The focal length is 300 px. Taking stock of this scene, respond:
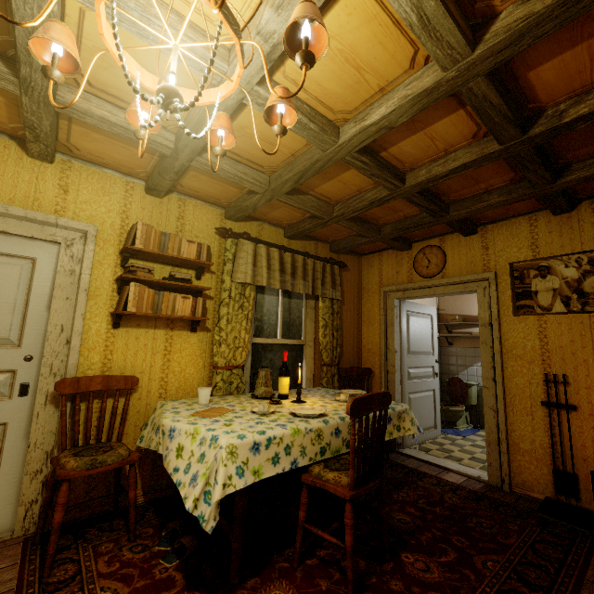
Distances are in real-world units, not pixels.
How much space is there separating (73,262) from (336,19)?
8.22 ft

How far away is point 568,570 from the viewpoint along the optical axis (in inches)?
77.0

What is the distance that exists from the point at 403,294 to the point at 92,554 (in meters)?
4.06

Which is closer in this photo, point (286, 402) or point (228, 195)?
point (286, 402)

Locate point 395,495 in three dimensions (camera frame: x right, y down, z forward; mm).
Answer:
(954, 1913, 2867)

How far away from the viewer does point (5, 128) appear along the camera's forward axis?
221 centimetres

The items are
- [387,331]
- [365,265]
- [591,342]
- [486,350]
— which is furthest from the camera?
[365,265]

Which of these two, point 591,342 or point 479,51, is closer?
point 479,51

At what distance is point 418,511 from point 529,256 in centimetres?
278

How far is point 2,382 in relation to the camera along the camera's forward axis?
7.10 feet

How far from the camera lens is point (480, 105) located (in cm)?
171

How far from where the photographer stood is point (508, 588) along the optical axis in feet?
5.86

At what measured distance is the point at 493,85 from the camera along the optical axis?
5.18 ft

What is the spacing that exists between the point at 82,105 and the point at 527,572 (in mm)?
4102

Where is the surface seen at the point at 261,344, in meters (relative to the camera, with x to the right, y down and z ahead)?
(-0.43, 0.58, 3.61)

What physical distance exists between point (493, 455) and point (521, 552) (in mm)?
1207

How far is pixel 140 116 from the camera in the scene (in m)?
1.09

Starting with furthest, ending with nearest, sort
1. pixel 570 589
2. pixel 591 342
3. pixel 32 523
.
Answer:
1. pixel 591 342
2. pixel 32 523
3. pixel 570 589

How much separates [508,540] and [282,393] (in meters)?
2.06

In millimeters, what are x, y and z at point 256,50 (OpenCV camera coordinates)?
(-193, -1180, 1422)

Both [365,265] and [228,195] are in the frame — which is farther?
[365,265]

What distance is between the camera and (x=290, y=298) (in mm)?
3975

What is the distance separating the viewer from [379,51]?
1.53 meters
